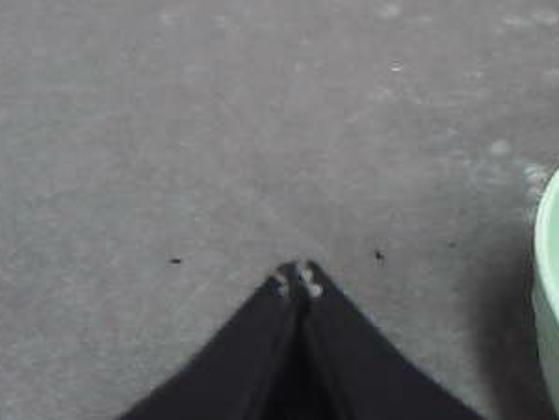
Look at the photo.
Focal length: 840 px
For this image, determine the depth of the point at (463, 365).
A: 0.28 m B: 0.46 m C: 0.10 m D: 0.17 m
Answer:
A
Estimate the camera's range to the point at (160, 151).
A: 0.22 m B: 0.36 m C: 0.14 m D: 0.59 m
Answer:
B
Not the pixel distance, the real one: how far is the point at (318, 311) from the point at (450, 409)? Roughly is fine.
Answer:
0.03 m
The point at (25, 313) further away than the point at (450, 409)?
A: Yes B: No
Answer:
A
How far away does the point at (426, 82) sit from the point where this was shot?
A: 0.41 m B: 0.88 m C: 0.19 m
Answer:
A
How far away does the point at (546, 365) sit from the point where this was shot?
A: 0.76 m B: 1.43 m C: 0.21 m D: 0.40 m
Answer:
C
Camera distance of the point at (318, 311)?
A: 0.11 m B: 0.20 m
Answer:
A
